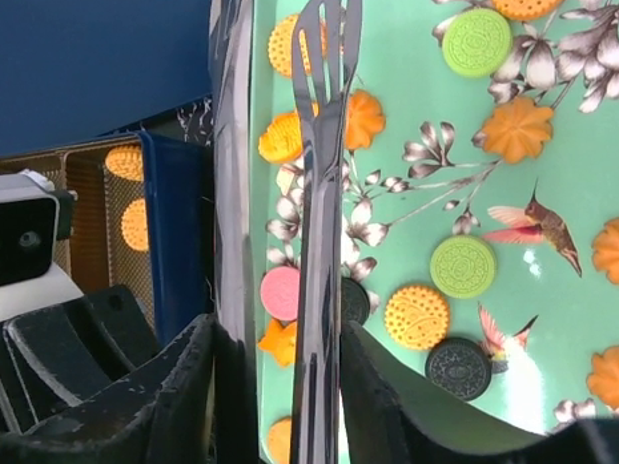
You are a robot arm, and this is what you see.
Input: Estimate how far pixel 261,225 lies from the tray at 579,317 in the physical scene.
Output: Roughly 24.2 cm.
Input: Estimate how far pixel 192,35 lies from pixel 97,261 in the physical scene.
Output: Roughly 22.0 cm.
Input: Estimate how far pixel 117,424 lies from pixel 470,395 in the physical scene.
Output: Roughly 33.7 cm.
Input: Estimate how far pixel 593,379 lies from pixel 169,462 in the physical scene.
Output: Roughly 34.9 cm.
Input: how far away is the tray at 579,317 from the camera in this shot
Output: Roughly 35.1 cm.
Input: Can you tell how far pixel 97,261 is from the camera?
Output: Roughly 47.0 cm.
Input: From the viewpoint of this shot, is pixel 117,424 under 3 cm away? (Y/N)
Output: N.
